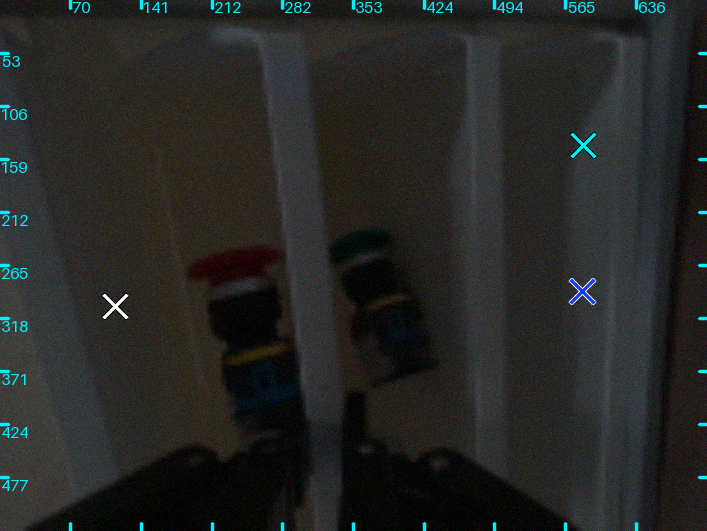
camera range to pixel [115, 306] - 15 centimetres.
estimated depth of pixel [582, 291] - 20 centimetres.
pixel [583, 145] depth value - 18 centimetres.
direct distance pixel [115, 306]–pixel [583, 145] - 20 centimetres.
